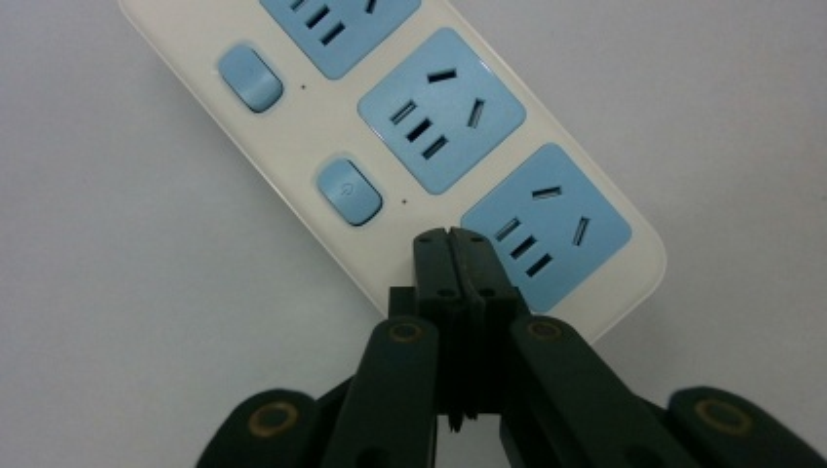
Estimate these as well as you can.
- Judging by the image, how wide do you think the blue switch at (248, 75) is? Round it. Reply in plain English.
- I'd say 1 cm.
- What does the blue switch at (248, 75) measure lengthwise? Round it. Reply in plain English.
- Best guess, 2 cm.
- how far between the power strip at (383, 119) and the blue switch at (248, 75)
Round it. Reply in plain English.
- approx 4 cm
